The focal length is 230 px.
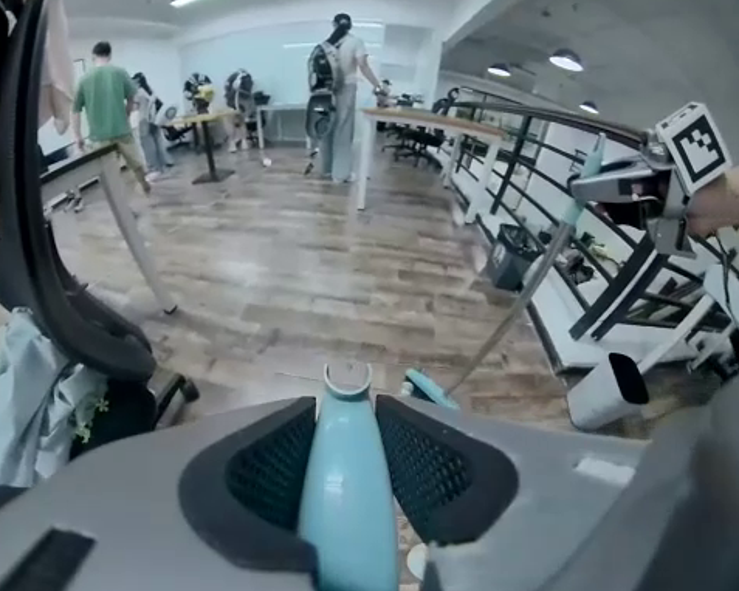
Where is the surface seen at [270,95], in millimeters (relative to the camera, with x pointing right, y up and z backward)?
(-1896, 3991, -3492)

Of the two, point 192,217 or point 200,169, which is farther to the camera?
point 200,169

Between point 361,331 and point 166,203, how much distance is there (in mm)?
2290

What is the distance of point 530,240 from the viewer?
119.6 cm

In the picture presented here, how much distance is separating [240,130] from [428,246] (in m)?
4.031

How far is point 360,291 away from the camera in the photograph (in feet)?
3.792

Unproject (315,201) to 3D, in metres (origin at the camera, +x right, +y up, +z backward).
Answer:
(-0.450, 0.791, -1.849)

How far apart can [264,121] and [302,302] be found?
4.793 metres

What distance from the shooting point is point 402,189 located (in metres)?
2.282

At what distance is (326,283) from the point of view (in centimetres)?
116.1

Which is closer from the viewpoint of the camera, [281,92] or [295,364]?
[295,364]

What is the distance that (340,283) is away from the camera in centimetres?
117.3

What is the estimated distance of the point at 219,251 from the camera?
1.249 m

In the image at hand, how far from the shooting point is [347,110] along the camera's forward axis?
1.812 m

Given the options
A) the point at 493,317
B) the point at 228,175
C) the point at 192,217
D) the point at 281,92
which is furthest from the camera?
the point at 281,92

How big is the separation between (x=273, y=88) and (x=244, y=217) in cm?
403.8

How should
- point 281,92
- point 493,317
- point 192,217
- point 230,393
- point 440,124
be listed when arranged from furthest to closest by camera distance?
point 281,92
point 192,217
point 440,124
point 493,317
point 230,393

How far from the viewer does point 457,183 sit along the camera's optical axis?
8.069 feet

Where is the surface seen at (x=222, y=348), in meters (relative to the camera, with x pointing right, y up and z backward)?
(-0.579, -0.221, -0.824)

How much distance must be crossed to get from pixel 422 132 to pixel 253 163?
245.4 cm

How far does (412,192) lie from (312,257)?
147.7 centimetres

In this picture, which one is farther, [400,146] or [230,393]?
[400,146]

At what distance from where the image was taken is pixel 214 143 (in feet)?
11.692
